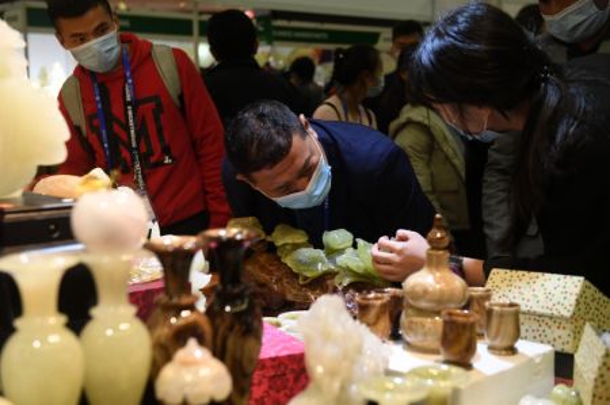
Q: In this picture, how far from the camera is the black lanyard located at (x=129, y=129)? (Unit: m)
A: Roughly 2.99 metres
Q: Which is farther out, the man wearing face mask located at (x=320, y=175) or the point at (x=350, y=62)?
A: The point at (x=350, y=62)
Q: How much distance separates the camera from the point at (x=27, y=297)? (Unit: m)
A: Roughly 1.65 metres
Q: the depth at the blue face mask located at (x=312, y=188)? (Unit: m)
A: Roughly 2.62 metres
